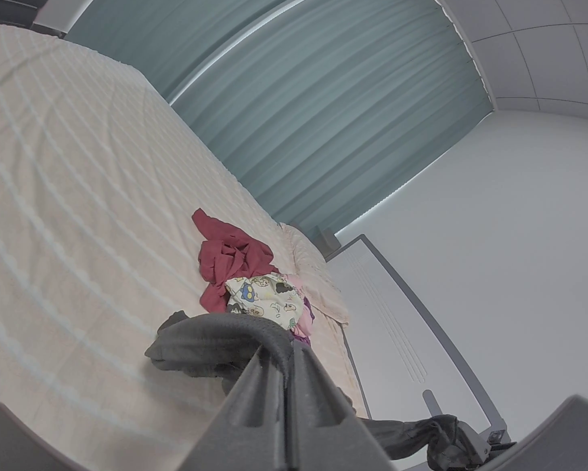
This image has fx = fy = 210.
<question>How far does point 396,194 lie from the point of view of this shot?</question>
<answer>179.2 cm</answer>
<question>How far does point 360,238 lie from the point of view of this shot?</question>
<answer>163.4 cm</answer>
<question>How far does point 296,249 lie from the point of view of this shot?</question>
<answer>126.2 cm</answer>
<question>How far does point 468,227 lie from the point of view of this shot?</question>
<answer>104.1 cm</answer>
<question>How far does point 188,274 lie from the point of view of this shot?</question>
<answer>45.7 cm</answer>
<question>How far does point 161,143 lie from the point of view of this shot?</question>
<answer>72.2 cm</answer>
